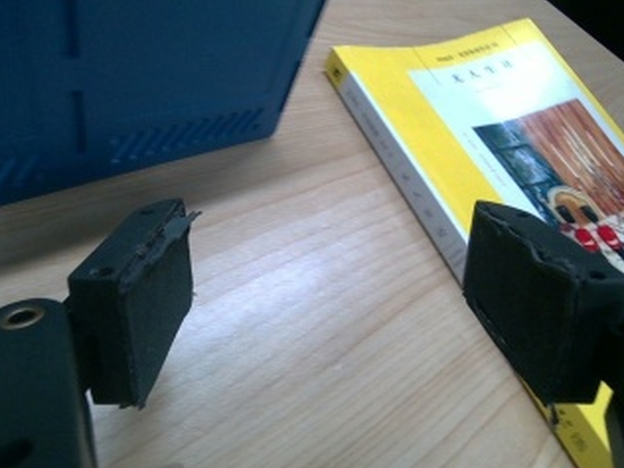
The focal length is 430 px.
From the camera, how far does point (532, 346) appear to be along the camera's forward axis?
0.266 ft

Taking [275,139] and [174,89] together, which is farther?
[275,139]

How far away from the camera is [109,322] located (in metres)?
0.062

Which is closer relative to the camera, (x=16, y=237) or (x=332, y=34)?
(x=16, y=237)

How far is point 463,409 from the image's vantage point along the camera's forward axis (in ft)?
0.501

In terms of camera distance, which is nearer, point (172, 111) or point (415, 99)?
point (172, 111)

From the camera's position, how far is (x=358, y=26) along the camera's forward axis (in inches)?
11.46

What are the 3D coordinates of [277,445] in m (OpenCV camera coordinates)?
(-0.010, 0.062, 0.125)

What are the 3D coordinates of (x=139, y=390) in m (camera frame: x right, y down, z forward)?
(-0.027, 0.024, 0.066)

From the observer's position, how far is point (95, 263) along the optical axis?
0.213 feet

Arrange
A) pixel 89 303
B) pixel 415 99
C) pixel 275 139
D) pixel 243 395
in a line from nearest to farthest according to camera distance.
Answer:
pixel 89 303 < pixel 243 395 < pixel 275 139 < pixel 415 99

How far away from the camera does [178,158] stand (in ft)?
0.563

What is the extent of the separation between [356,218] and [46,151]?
11.9 cm

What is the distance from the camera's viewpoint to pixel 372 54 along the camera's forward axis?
0.242m

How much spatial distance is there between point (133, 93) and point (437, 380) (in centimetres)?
14.2

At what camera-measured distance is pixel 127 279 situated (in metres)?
0.063

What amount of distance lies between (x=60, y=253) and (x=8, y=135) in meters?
0.038

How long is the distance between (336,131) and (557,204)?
117 mm

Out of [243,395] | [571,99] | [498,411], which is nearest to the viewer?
[243,395]

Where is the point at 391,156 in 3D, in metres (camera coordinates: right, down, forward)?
(0.039, -0.037, 0.209)

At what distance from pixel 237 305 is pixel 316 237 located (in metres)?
0.045

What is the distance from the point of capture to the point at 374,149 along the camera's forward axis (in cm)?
22.0

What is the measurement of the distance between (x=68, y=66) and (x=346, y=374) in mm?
125
